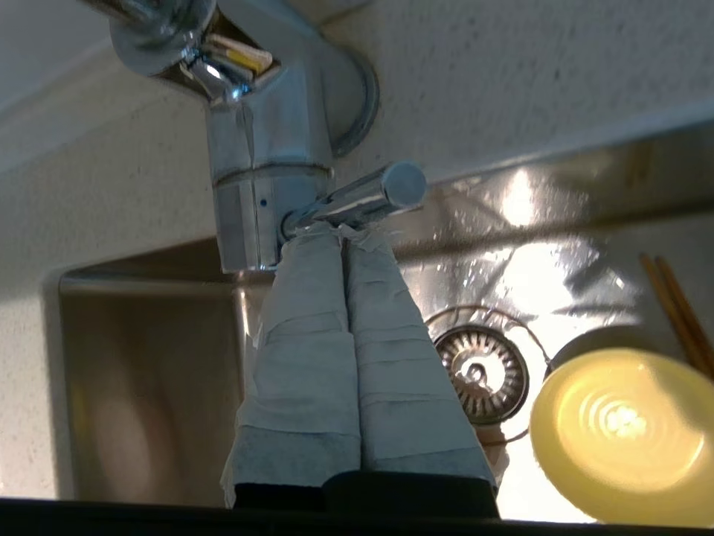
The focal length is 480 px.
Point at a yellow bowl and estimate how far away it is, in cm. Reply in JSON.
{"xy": [642, 441], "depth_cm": 33.6}
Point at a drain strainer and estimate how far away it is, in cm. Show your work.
Position in the image: (483, 362)
Edge pixels: (466, 326), (508, 417)
Size in the image = √((508 - 466)² + (417 - 326)²) = 100 px
Real size ≈ 8.0 cm
Distance = focal length · real size / size in the image = 480 · 8.0 / 100 = 38.4 cm
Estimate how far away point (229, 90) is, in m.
0.165
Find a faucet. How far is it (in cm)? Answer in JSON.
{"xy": [288, 86], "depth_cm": 17.2}
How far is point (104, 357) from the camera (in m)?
0.406
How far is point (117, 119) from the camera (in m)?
0.310
